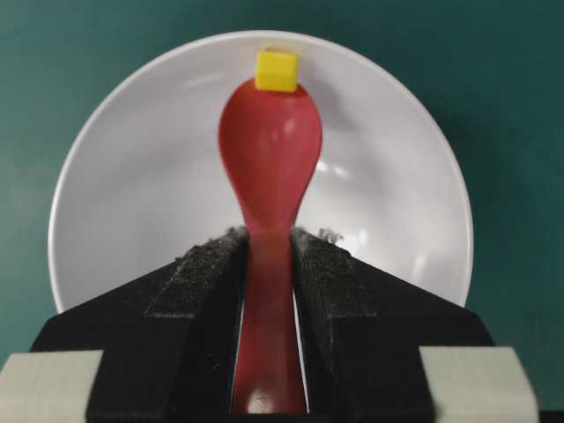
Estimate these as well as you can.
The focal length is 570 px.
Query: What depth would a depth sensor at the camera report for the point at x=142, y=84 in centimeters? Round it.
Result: Depth: 21 cm.
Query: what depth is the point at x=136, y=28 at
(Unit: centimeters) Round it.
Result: Maybe 28 cm.
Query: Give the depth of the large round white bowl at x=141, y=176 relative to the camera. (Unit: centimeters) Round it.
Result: Somewhere near 24 cm.
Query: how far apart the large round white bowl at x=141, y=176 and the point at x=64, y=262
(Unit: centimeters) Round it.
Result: approx 5 cm
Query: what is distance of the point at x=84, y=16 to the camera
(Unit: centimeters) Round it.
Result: Maybe 29 cm.
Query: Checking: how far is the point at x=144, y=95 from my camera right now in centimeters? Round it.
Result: Close to 22 cm.
